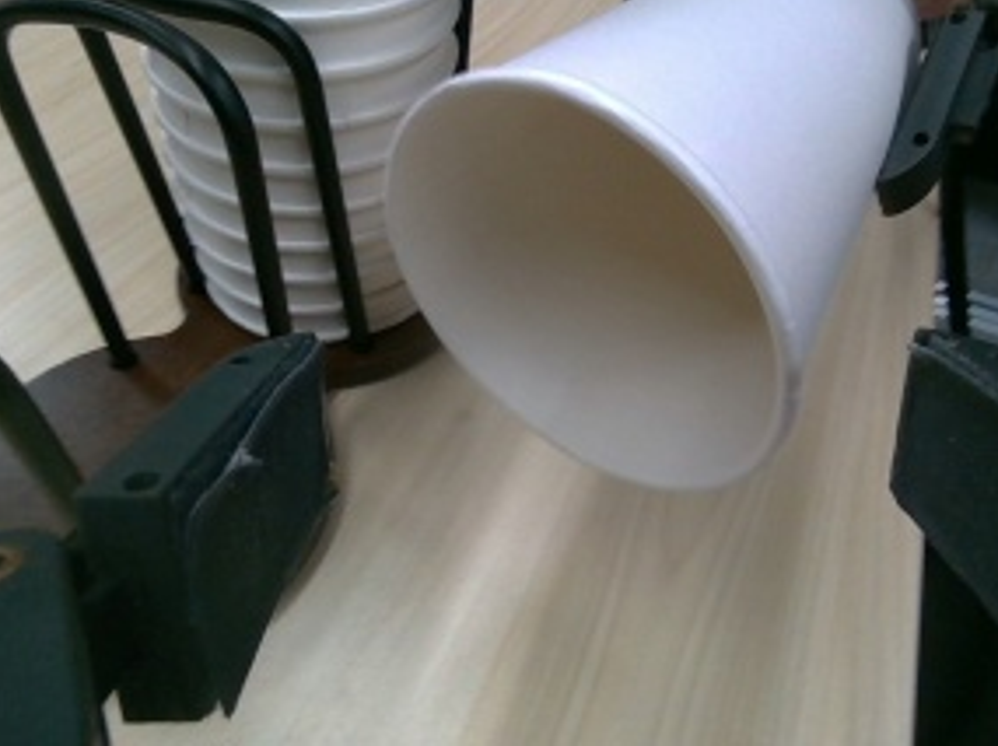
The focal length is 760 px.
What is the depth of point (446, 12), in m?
0.206
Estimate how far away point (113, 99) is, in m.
0.210
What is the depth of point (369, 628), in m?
0.204
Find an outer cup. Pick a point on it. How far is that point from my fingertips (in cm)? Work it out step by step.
Where the fingertips would meet: at (604, 376), depth ≈ 11.4 cm
Outer cup: at (583, 327), depth ≈ 16.7 cm
Ahead = object depth − fingertip depth = 16.7 − 11.4 = 5.3 cm
Right of the fingertips ≈ 0.0 cm
Down from the fingertips ≈ -0.7 cm
Straight-line distance = √(ahead² + right² + down²) = √(5.3² + 0.0² + (-0.7)²) = 5.3 cm
